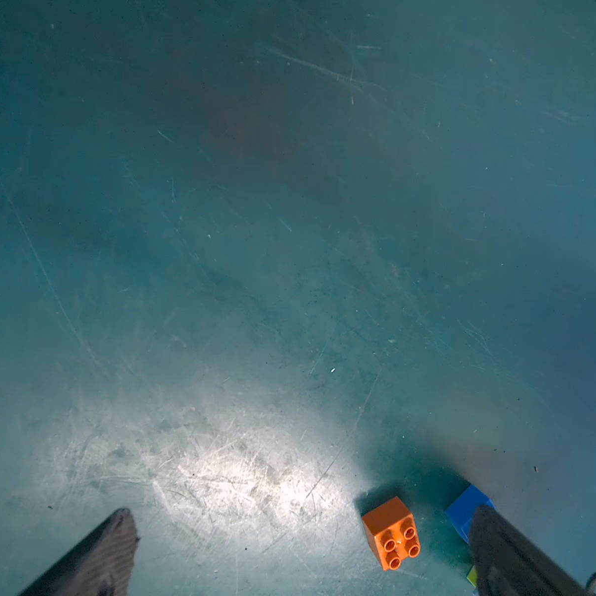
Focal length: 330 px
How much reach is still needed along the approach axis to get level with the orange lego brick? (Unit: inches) 3.0
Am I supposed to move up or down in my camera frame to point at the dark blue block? down
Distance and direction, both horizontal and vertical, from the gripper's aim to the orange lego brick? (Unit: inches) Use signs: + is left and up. -2.4, -5.7
